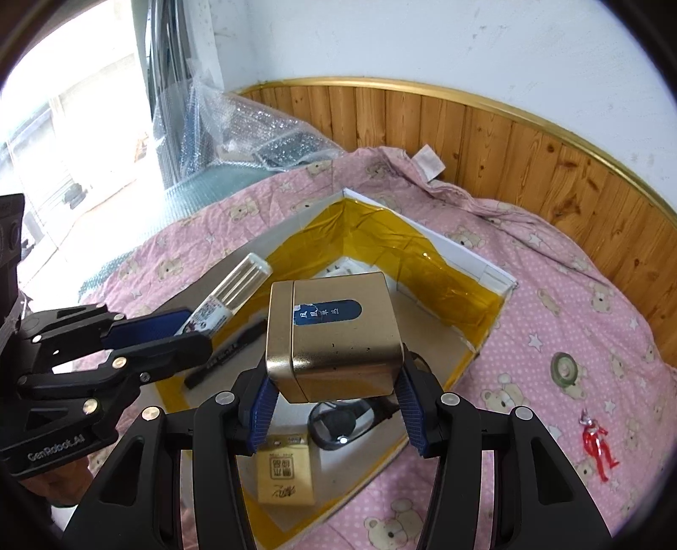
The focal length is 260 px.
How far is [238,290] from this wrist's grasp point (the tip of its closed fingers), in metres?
0.062

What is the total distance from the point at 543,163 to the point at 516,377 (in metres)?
0.334

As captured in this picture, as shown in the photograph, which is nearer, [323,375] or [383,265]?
[323,375]

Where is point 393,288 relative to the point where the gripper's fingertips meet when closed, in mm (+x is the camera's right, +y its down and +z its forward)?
(78, -26, 216)

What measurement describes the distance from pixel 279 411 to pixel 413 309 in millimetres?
204

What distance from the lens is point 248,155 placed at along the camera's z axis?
692mm

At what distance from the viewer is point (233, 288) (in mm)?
135

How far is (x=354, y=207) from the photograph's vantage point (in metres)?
0.309

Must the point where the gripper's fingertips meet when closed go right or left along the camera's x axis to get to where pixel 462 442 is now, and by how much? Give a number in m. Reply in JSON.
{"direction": "right", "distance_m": 0.034}

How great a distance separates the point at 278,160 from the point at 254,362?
1.770 feet

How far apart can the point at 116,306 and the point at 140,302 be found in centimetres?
7.2

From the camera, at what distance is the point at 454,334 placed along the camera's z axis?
0.963ft

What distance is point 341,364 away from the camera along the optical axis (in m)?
0.090

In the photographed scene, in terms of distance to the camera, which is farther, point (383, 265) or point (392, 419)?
point (383, 265)

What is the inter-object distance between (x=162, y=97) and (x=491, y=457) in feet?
4.000

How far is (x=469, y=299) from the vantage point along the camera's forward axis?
25.1 cm

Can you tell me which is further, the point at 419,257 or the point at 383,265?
the point at 383,265

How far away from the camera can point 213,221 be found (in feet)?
1.524

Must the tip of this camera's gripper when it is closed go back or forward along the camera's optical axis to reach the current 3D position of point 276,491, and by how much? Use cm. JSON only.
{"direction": "forward", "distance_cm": 4.4}

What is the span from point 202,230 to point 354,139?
1.400 feet

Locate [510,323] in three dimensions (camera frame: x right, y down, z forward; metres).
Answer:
(0.240, 0.058, 0.295)

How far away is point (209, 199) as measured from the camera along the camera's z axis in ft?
2.015

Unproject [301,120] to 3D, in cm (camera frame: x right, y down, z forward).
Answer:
(-9.8, -46.7, 65.5)

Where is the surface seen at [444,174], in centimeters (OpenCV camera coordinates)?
(22.3, -21.5, 46.8)

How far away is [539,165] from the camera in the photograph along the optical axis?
0.299 meters

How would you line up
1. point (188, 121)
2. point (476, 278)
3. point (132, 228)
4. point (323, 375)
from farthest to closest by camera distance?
point (188, 121) → point (132, 228) → point (476, 278) → point (323, 375)

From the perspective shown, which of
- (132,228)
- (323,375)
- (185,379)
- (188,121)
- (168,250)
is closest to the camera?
(323,375)
